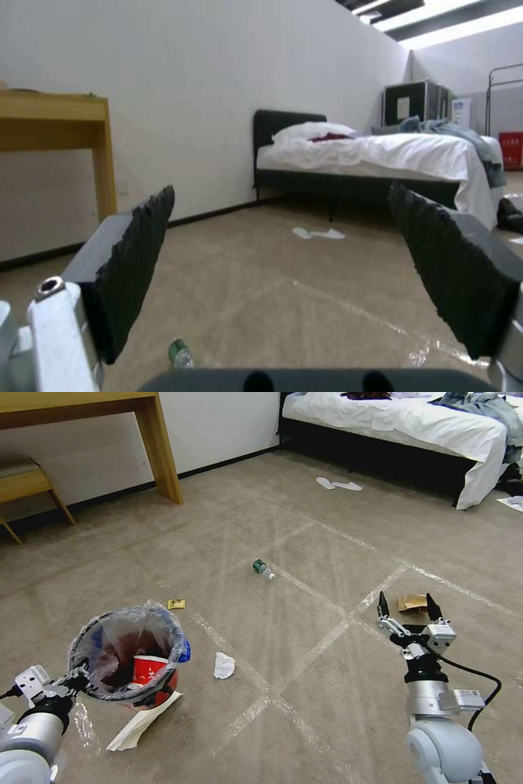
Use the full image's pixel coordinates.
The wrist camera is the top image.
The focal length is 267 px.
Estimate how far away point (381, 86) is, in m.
5.071
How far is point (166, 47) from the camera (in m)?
2.254
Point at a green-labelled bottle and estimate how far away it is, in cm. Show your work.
Position in the image: (179, 354)
Edge pixels: (169, 357), (190, 351)
Apparent size = √((190 - 169)² + (357 - 351)²) = 22 px
Actual size ≈ 6.9 cm
Distance from the camera = focal length × actual size / apparent size = 267 × 6.9 / 22 = 83.7 cm
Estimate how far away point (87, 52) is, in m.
1.874
